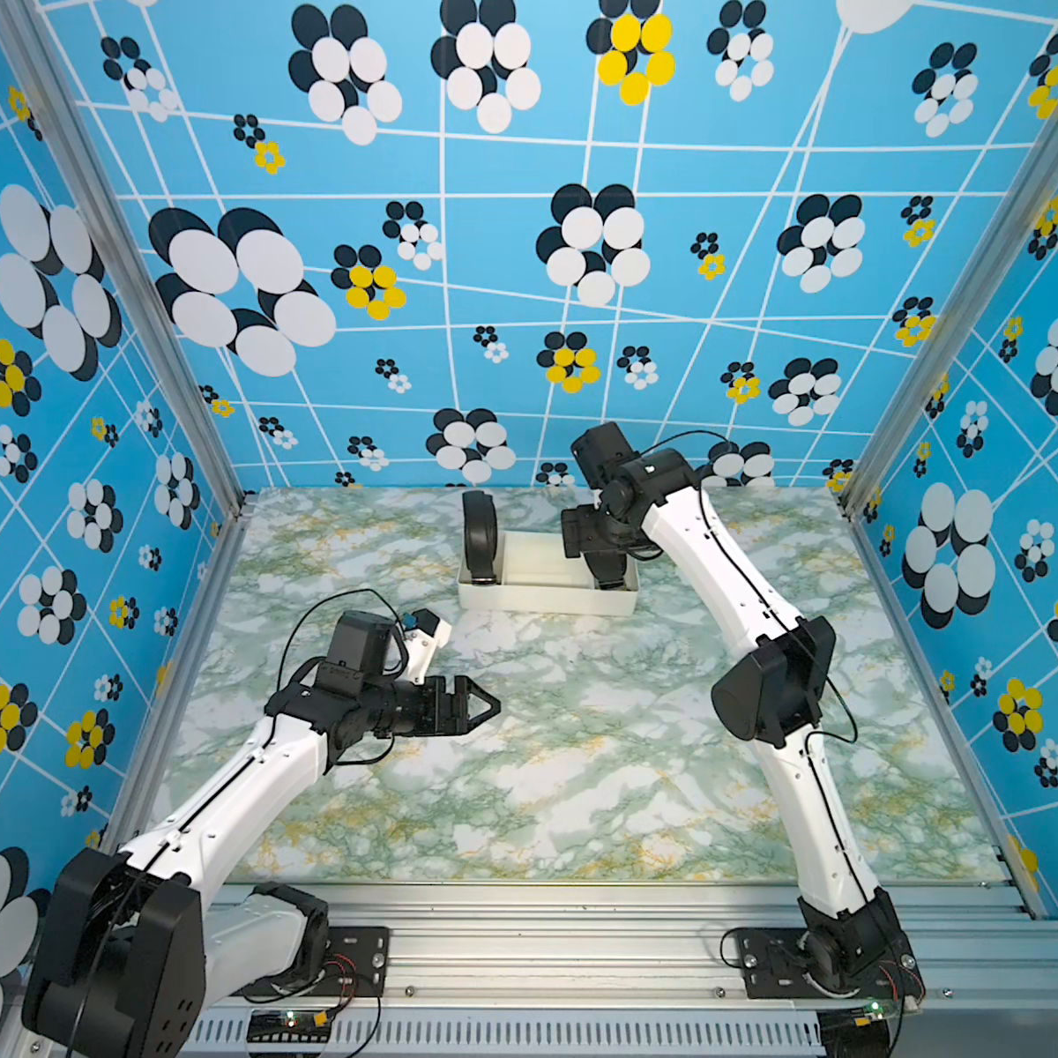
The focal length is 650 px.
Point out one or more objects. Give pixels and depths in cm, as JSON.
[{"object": "long black leather belt", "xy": [481, 519], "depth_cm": 97.0}]
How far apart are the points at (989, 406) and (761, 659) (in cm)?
65.2
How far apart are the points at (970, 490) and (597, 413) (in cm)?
58.0
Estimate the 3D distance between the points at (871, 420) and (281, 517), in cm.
106.9
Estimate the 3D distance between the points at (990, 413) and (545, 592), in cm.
69.1
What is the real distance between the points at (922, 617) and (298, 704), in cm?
99.5
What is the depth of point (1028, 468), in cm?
86.0
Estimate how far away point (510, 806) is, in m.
0.87
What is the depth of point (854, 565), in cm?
113.1
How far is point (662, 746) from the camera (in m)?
0.93
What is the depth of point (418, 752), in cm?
91.9
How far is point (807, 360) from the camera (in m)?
1.04
